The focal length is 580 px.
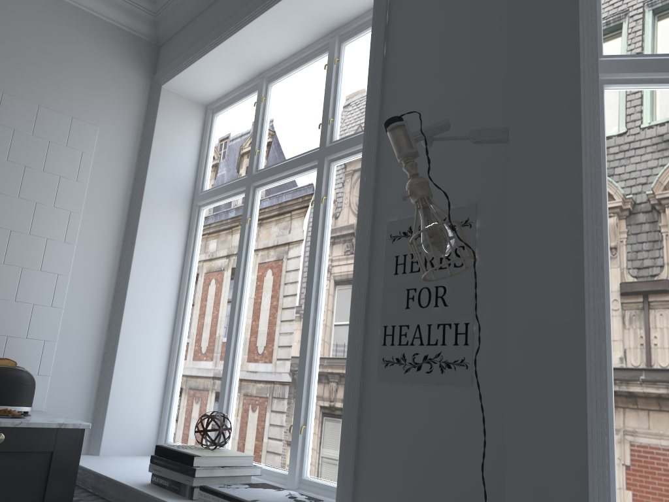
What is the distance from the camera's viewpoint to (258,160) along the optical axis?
299cm

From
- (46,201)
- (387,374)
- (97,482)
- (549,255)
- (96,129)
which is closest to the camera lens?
(549,255)

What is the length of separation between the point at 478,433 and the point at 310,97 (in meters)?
1.92

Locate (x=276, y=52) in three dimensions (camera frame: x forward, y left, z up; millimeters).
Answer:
(2920, 295, 999)

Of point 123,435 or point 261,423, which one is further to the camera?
point 123,435

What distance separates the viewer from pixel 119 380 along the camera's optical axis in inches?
117

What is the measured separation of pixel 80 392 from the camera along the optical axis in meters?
2.93

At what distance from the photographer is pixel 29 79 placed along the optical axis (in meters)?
2.94

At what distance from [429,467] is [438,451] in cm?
5

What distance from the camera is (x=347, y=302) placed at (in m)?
2.29

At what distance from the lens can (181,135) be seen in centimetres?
340

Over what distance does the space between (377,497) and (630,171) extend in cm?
117

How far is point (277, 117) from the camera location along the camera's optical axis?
2.98 metres

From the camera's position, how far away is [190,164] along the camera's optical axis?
3.42m

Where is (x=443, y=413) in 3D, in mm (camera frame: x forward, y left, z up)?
(1425, -269, -399)

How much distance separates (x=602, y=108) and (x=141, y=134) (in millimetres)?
2495

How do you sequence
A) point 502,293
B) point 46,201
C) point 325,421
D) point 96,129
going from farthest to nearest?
point 96,129 → point 46,201 → point 325,421 → point 502,293

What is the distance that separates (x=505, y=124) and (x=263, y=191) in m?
1.65

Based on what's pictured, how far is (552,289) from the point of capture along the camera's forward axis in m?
1.04

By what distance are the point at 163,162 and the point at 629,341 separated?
2.59m

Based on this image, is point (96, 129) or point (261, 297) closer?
point (261, 297)

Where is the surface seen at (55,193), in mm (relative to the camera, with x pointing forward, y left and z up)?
(2964, 1429, 292)

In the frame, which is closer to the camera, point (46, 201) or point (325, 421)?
point (325, 421)
